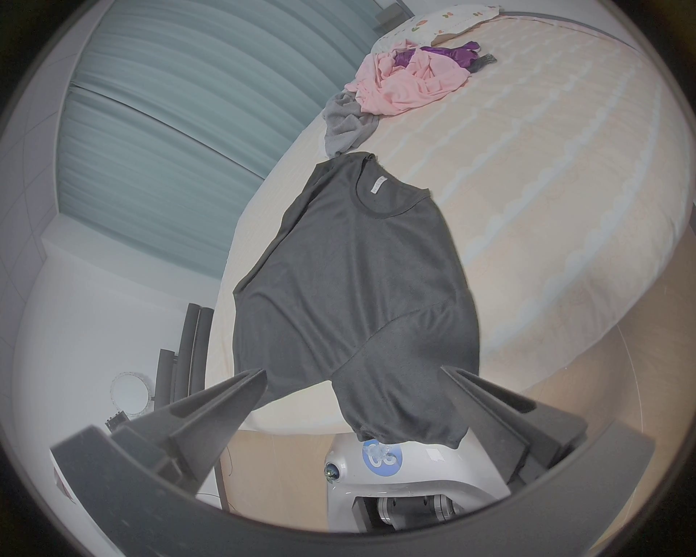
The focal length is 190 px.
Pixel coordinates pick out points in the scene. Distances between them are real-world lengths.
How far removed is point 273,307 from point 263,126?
152.3 cm

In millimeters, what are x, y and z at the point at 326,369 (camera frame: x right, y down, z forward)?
(-27, 117, 226)

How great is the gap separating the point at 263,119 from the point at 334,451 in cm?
208.7

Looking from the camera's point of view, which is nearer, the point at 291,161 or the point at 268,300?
the point at 268,300

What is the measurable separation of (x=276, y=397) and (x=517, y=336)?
0.355m

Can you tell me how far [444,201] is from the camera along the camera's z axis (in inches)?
7.73

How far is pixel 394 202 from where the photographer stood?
0.248 meters

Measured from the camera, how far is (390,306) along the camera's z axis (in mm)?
198

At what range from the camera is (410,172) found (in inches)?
9.72

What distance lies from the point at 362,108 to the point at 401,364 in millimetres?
500

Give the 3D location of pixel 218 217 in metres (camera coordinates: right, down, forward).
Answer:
(-1.342, -0.637, 1.653)

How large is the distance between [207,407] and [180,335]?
2594 mm

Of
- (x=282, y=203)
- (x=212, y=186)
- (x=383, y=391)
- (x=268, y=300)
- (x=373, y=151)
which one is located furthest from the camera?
(x=212, y=186)

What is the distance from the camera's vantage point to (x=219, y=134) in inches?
41.84

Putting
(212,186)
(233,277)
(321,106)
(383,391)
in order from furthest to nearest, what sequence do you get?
(212,186) → (321,106) → (233,277) → (383,391)

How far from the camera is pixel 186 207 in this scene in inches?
57.23

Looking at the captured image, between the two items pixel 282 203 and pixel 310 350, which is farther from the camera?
pixel 282 203

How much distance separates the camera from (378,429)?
0.529 ft

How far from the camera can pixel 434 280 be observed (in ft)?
0.569

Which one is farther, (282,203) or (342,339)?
(282,203)

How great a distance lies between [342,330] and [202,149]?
1852mm

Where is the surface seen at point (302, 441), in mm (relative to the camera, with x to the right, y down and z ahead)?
(-227, 815, 745)

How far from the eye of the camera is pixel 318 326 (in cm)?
26.5
